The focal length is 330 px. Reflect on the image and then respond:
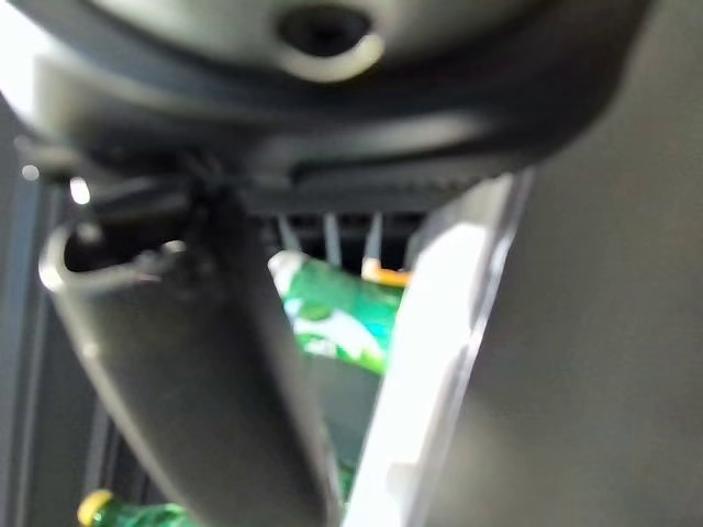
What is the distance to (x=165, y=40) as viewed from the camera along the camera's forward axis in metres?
0.047

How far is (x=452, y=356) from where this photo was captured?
0.103m

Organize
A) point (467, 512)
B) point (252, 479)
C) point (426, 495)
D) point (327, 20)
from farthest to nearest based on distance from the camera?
1. point (467, 512)
2. point (426, 495)
3. point (252, 479)
4. point (327, 20)

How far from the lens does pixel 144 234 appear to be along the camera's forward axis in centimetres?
5.7

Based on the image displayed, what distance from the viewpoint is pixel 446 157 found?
0.182ft

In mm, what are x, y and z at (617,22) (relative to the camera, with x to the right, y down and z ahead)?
(40, -38, 48)

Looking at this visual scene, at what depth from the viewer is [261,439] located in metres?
0.068

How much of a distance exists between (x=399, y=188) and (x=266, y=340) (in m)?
0.040

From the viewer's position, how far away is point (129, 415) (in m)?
0.062

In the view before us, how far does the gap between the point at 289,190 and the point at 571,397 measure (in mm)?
195

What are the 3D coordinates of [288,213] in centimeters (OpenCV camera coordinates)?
(-1.4, -1.4, 7.5)

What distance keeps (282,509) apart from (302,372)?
30mm

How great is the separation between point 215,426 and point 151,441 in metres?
0.012

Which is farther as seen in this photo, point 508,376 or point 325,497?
point 508,376

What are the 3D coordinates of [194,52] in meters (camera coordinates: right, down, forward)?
(-0.022, -0.032, 0.048)

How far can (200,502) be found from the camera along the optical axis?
0.226 ft

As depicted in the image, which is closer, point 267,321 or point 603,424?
point 267,321

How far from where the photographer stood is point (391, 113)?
4.9 centimetres

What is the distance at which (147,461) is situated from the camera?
0.214 feet

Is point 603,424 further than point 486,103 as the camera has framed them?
Yes

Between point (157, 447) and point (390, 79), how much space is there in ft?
0.251

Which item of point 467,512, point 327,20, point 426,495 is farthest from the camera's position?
point 467,512

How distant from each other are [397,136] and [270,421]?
0.059 m
